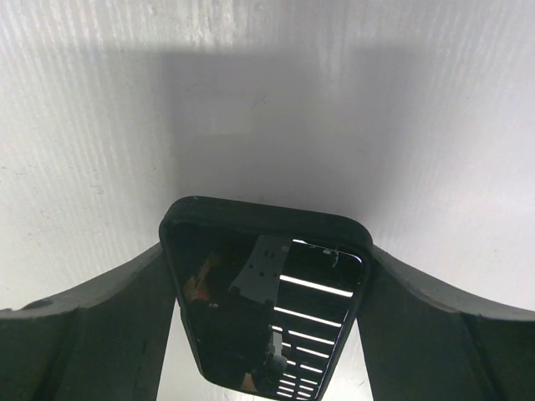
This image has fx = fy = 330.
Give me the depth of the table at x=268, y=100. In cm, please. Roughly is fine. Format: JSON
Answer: {"estimate_cm": 12}
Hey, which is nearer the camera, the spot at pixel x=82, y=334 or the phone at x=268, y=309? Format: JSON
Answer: {"estimate": "spot at pixel x=82, y=334"}
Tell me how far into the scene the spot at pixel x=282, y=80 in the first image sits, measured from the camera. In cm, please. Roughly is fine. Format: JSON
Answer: {"estimate_cm": 11}
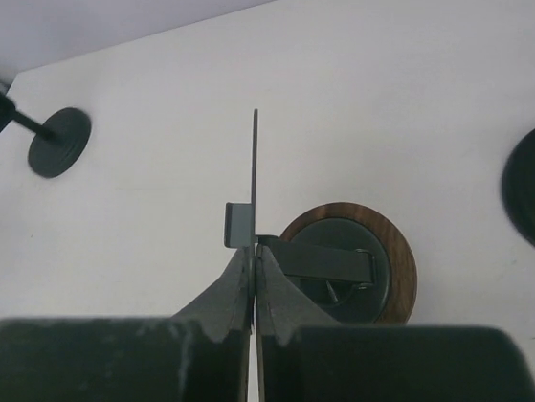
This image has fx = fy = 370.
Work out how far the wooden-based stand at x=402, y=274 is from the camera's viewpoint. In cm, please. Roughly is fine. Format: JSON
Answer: {"estimate_cm": 20}
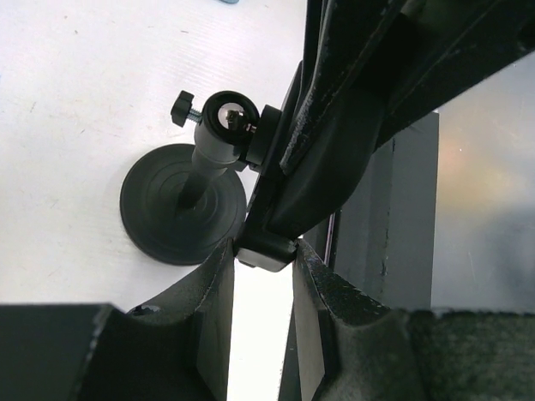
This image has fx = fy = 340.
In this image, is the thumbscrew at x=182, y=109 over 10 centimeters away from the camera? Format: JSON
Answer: {"estimate": true}
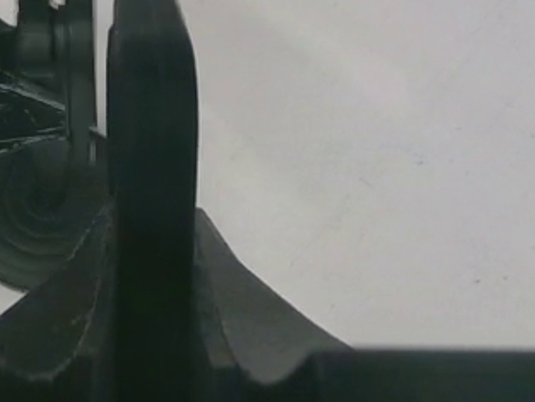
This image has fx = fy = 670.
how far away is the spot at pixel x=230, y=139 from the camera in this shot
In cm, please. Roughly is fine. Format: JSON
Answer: {"estimate_cm": 44}
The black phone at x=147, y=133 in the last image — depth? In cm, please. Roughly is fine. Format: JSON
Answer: {"estimate_cm": 10}
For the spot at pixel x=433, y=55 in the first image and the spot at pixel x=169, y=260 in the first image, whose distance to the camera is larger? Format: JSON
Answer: {"estimate": "spot at pixel x=169, y=260 in the first image"}
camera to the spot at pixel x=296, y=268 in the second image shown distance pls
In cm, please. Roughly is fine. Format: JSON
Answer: {"estimate_cm": 17}
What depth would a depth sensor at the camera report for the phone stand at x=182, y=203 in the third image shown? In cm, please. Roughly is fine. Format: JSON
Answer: {"estimate_cm": 30}
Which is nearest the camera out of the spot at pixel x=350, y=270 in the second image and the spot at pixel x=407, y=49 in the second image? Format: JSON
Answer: {"estimate": "spot at pixel x=350, y=270 in the second image"}
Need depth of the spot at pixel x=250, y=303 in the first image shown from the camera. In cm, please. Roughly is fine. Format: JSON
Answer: {"estimate_cm": 14}
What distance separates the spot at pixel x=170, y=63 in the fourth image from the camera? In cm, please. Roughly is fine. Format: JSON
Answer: {"estimate_cm": 9}
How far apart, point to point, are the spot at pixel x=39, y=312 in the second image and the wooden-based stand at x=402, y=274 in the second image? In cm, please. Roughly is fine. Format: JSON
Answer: {"estimate_cm": 41}
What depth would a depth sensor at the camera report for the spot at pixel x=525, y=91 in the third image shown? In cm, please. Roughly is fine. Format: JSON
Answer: {"estimate_cm": 53}
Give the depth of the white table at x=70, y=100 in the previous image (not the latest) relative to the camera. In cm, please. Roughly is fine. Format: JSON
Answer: {"estimate_cm": 30}
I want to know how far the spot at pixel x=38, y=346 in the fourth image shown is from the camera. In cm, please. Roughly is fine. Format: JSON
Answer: {"estimate_cm": 7}
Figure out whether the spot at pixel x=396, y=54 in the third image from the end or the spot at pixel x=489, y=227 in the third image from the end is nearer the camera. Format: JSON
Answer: {"estimate": "spot at pixel x=489, y=227 in the third image from the end"}
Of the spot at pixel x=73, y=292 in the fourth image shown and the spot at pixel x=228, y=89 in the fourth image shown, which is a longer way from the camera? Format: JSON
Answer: {"estimate": "spot at pixel x=228, y=89 in the fourth image shown"}
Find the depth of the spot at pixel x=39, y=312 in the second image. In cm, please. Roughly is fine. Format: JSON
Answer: {"estimate_cm": 41}
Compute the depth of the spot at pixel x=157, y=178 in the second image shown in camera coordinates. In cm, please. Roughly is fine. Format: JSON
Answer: {"estimate_cm": 42}
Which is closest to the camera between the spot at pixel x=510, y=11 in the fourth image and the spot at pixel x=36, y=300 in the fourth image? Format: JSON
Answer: {"estimate": "spot at pixel x=36, y=300 in the fourth image"}
